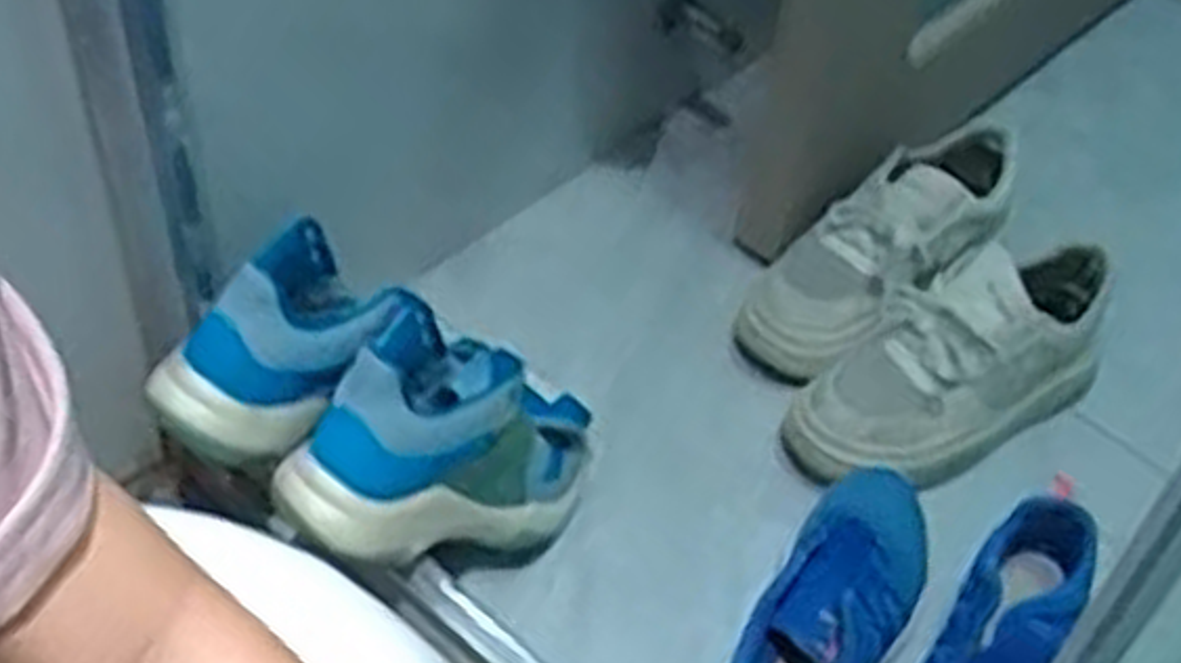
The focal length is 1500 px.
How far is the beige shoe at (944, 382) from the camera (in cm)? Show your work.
Edge pixels: (802, 472), (1110, 265)
True size across the view ≈ 27.5 cm
Size in pixels = √((1110 - 802)² + (472 - 265)²) = 371 px
Distance from the camera = focal length × true size / size in pixels = 1500 × 27.5 / 371 = 111.2 cm
